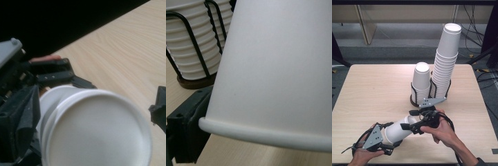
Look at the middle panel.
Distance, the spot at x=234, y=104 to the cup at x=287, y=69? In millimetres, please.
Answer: roughly 25 millimetres
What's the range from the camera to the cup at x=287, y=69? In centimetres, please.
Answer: roughly 5.6 centimetres
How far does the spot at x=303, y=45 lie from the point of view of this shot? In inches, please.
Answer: roughly 2.2 inches
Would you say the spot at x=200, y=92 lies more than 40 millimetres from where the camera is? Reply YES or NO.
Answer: YES
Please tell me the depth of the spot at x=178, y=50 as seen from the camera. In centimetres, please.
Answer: roughly 25.7 centimetres
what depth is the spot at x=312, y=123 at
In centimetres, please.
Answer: roughly 5.2 centimetres
